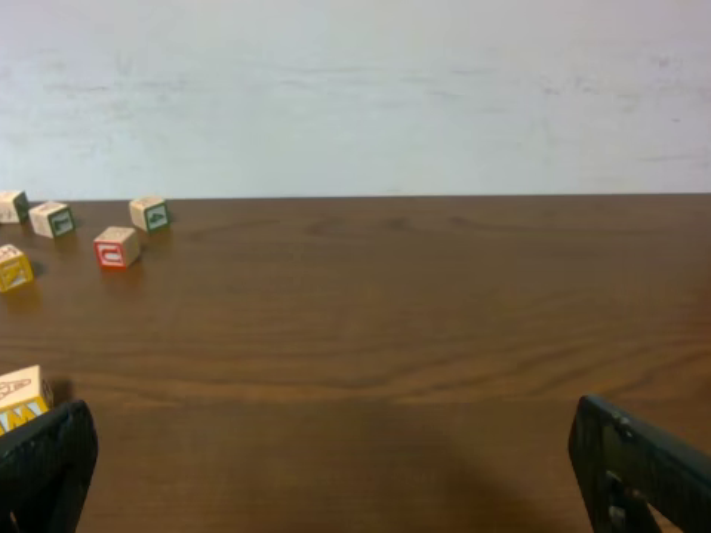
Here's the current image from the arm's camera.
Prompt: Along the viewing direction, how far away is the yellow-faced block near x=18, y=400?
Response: It's about 10.8 in away.

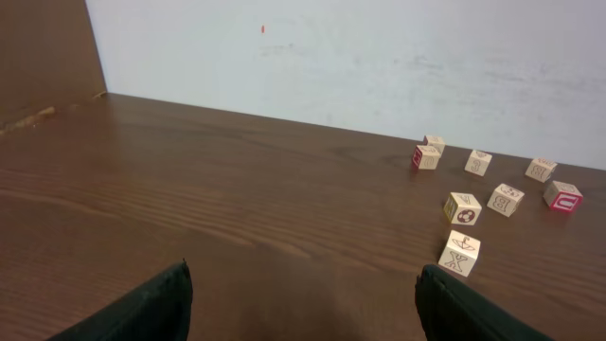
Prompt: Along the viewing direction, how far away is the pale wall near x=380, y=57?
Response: It's about 20.9 in away.

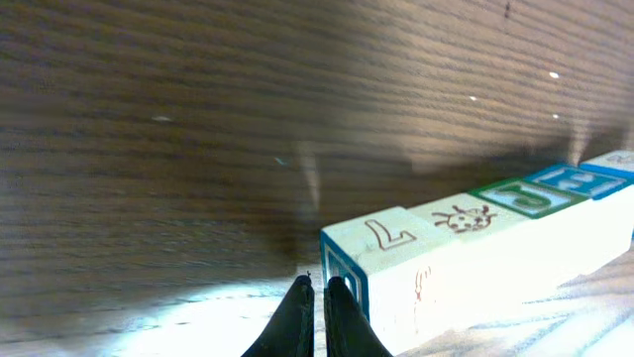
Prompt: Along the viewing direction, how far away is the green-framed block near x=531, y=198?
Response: It's about 4.5 in away.

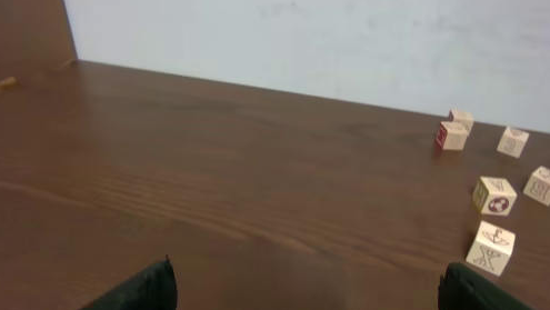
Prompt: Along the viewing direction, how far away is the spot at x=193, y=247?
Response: It's about 12.8 in away.

